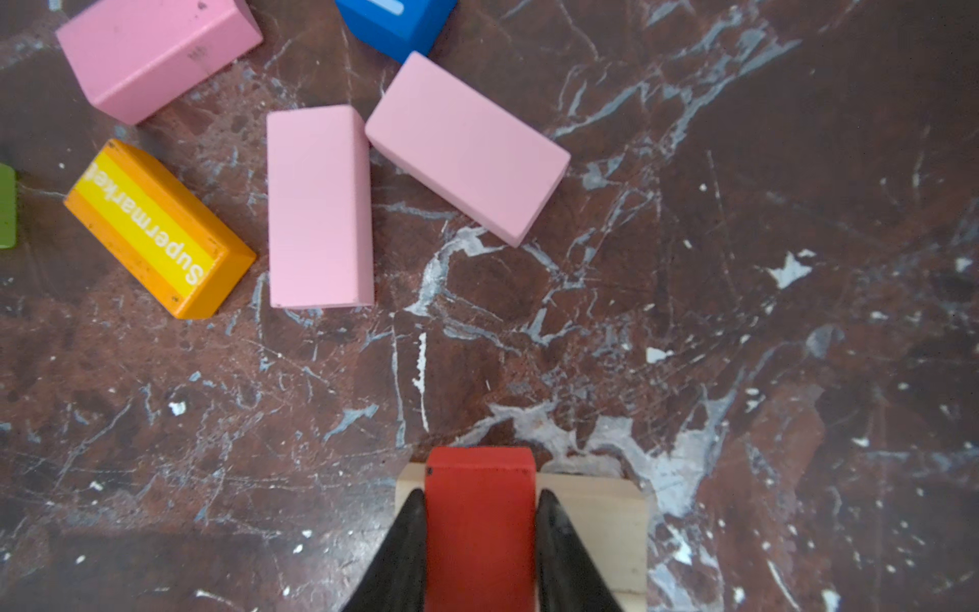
> If the orange block at (154, 226) were pushed sideways toward the image's nearest edge, would it go right or left?
Left.
> To check whether a tray fits between them, you run a ruler from the red block at (481, 483) toward the pale pink block at (321, 249). Which way in the picture does it point, left or right?
Left.
> Someone meant to say 'the right one' of the pale pink block at (321, 249) and the orange block at (154, 226), as the camera sees them, but said 'the left one' by mistake. Which did they intend, the orange block at (154, 226) or the pale pink block at (321, 249)?
The pale pink block.
